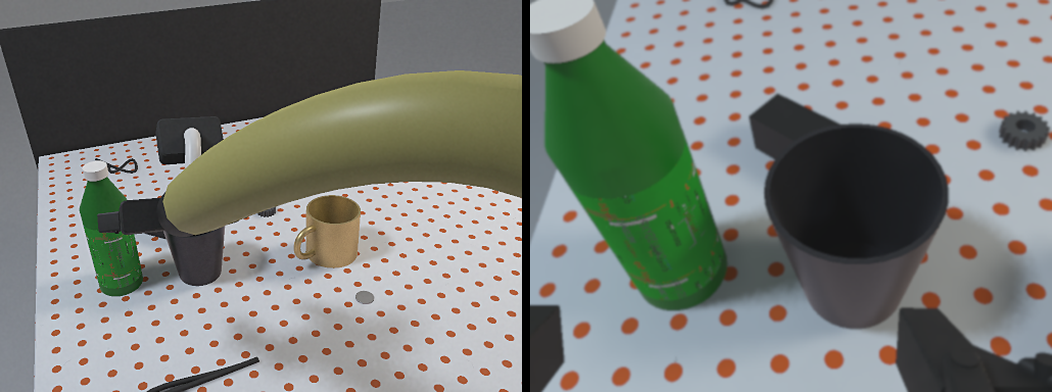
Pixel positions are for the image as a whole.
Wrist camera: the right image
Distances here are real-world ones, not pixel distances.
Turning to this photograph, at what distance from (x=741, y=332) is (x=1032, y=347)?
0.166 metres

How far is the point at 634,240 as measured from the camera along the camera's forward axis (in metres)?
0.251

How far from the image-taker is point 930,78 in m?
0.436

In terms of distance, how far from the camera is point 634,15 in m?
0.555

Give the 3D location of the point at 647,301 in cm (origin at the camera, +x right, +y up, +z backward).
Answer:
(-9.4, -6.9, -31.9)

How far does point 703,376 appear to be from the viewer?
0.286 m

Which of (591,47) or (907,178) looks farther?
(907,178)

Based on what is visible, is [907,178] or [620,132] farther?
[907,178]

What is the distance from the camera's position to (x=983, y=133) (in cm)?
38.7

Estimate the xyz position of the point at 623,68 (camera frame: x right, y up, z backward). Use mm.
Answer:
(-72, 54, -206)

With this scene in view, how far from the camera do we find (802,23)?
0.512 m

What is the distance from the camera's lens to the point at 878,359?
0.283 meters

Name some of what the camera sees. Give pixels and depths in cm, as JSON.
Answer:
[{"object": "gear", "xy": [1028, 136], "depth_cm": 36.5}, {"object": "block", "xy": [783, 124], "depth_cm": 36.3}, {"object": "cup", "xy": [855, 217], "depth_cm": 31.4}, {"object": "bottle", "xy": [624, 155], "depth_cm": 21.0}]

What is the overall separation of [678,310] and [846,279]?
0.132 m

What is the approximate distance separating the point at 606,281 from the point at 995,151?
298mm

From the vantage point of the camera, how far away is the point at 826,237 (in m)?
0.321

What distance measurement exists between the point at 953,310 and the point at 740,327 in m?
0.128
